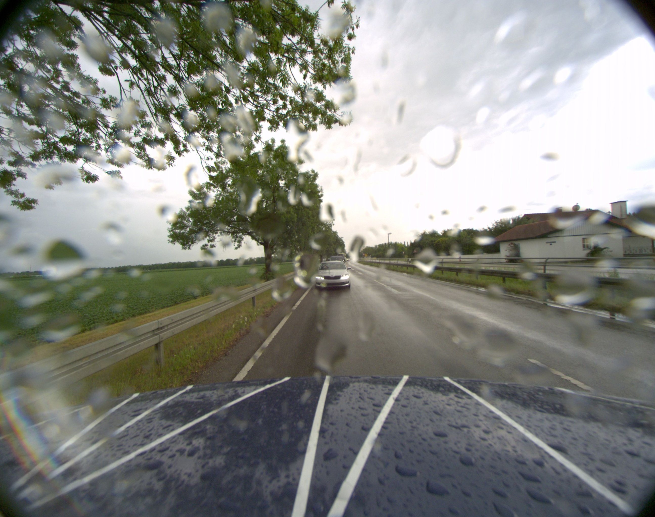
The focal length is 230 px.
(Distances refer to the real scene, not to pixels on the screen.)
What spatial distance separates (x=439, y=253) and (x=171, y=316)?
40.1 m

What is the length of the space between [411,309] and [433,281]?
7.95 m

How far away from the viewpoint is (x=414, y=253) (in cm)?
5604

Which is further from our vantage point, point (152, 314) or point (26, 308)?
point (26, 308)

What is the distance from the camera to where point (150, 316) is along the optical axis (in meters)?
12.2

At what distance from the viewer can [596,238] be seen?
2304 cm

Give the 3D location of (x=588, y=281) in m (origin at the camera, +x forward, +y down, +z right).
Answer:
(7.03, 0.61, 7.93)

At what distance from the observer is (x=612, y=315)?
18.5 ft

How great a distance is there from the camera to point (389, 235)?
36.4 meters

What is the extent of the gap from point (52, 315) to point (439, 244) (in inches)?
1769

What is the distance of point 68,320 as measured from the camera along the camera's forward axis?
11350 millimetres

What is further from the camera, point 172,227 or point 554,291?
point 172,227

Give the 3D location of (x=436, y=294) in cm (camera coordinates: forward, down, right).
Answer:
(948, 140, 442)

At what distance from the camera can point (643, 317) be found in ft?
17.2

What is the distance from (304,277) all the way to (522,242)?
84.5ft

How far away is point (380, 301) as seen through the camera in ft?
27.9

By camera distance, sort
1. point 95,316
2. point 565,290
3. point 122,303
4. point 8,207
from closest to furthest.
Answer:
point 8,207, point 565,290, point 95,316, point 122,303

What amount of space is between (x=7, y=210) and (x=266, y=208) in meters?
15.2

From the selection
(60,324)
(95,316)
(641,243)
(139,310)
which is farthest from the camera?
(641,243)

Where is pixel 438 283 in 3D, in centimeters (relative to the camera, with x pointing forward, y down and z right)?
(1290, 128, 617)

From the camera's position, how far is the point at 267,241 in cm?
2024

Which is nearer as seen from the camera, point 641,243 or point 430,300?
point 430,300

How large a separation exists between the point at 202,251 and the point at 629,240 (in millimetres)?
48421
